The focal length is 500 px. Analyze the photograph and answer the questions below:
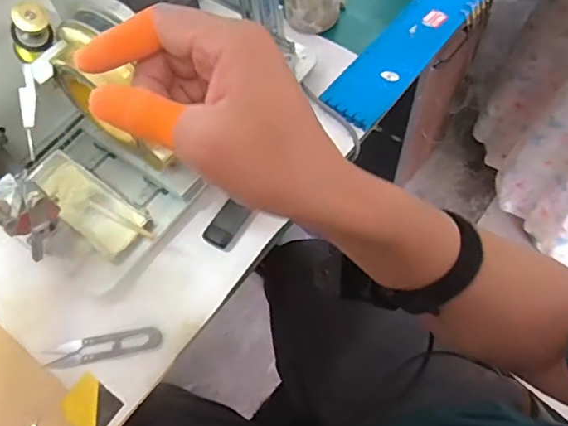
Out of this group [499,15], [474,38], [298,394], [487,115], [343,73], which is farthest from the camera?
[499,15]

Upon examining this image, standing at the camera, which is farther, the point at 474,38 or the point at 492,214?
the point at 492,214

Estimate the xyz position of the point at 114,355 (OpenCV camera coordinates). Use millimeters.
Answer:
(-148, 124, 439)

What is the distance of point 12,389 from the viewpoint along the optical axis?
1.438 feet

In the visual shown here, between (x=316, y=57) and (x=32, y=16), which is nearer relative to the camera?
(x=32, y=16)

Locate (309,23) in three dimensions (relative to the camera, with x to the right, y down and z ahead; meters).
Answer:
(0.030, -0.221, 0.585)

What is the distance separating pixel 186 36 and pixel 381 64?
1.193 feet

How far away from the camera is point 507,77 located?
1.008m

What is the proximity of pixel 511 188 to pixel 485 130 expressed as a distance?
0.180 m

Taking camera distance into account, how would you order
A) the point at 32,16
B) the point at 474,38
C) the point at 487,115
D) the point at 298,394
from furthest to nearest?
the point at 487,115, the point at 474,38, the point at 298,394, the point at 32,16

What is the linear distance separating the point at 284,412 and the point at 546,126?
662mm

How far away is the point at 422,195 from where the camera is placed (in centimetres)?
129.9

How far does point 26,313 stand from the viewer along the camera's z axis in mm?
464

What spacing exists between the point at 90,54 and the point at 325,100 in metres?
0.326

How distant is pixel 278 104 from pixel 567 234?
0.890 metres

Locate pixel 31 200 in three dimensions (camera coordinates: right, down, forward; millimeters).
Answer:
(-179, -9, 359)

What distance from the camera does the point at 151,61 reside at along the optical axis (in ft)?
0.896

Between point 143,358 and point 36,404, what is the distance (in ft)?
0.320

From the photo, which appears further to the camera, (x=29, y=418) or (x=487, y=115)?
(x=487, y=115)

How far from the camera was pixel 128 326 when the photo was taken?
45.0cm

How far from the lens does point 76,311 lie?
461mm

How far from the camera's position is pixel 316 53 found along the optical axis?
583mm

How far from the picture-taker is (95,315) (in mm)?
457
